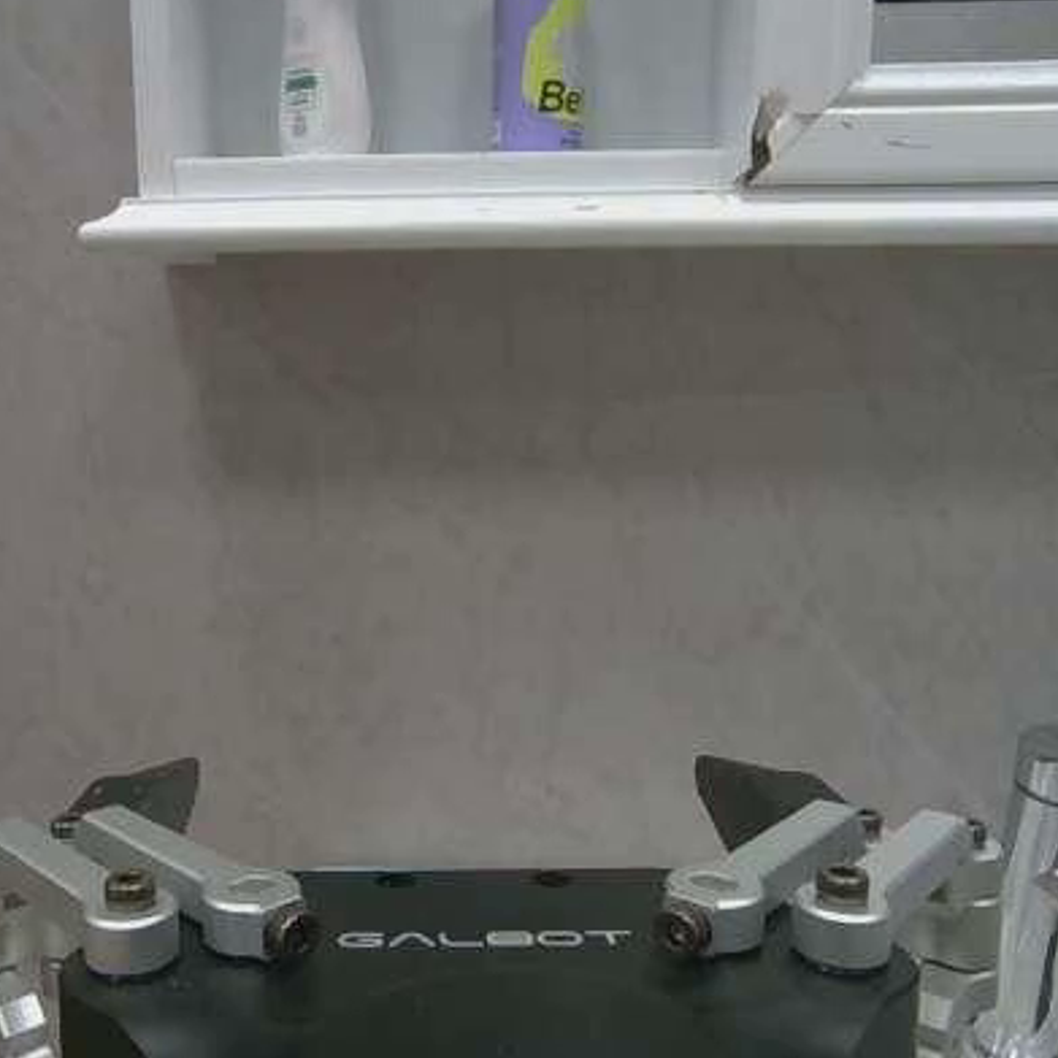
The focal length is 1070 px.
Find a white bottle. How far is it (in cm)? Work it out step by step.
Pixel: (326, 101)
Endpoints: (285, 13), (358, 13)
Size in the image = 358 - 285 = 73 px
Actual size ≈ 3.5 cm
Depth = focal length · actual size / size in the image = 1070 · 3.5 / 73 = 51.3 cm
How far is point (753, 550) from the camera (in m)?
0.607
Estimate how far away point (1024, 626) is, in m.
0.602
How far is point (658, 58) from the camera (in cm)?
56.3
